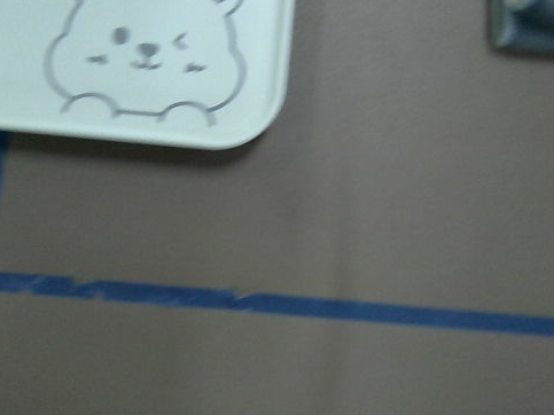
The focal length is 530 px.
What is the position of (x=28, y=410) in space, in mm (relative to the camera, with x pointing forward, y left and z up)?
(263, 124, -102)

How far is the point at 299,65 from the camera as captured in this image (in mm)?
290

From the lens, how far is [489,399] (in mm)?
285

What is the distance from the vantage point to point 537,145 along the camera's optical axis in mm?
298

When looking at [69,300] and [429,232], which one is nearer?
[69,300]

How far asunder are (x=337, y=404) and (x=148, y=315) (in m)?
0.11

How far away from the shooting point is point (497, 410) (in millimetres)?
285

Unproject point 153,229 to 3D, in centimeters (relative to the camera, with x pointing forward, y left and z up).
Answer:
(27.8, 6.5, -1.2)

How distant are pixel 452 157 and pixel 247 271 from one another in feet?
0.42

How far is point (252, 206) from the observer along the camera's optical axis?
0.920ft

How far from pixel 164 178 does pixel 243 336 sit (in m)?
0.09

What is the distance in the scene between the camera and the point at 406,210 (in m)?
0.29

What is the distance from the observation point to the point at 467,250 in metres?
0.29

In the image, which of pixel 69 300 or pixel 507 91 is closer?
pixel 69 300

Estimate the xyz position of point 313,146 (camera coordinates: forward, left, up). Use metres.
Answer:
(0.286, -0.020, 0.033)

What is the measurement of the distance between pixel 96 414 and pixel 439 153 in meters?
0.23

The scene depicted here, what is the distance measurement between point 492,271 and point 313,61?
0.492 feet

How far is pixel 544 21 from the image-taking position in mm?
297

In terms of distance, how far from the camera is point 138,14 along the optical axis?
0.939 ft

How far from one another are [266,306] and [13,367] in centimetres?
13.1
